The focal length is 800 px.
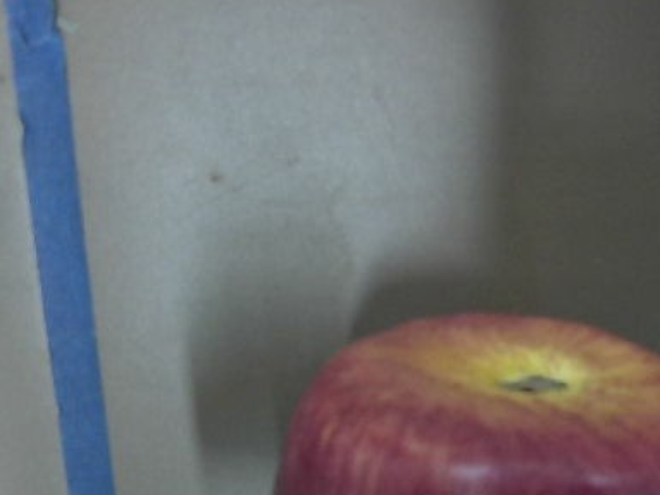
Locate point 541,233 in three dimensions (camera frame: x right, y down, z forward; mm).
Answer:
(42, -3, 154)

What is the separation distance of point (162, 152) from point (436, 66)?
5.5cm

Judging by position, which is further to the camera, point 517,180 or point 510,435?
point 517,180

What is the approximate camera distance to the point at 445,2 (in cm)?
14.6

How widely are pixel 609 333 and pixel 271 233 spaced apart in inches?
2.76

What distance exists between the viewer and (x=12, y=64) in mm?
157

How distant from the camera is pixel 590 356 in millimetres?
148

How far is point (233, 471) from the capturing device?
17.2 centimetres

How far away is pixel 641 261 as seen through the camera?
15.3cm

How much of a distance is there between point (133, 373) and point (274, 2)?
80 mm

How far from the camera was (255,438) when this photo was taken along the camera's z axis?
17.0cm

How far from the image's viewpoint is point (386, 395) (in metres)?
0.133

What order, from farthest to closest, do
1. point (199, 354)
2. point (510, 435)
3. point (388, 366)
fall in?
point (199, 354), point (388, 366), point (510, 435)

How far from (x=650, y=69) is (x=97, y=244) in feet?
0.367

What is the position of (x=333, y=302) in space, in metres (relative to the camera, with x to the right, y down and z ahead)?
(0.001, 0.011, 0.162)

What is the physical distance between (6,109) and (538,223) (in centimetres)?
10.4

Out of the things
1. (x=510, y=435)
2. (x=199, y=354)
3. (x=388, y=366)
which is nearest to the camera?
(x=510, y=435)

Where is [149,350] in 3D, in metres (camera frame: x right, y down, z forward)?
(-0.037, 0.021, 0.168)

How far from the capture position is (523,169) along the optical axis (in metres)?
0.152

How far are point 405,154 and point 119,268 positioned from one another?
0.061 m

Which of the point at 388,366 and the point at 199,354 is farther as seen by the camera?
the point at 199,354

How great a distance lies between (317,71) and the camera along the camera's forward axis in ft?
0.497
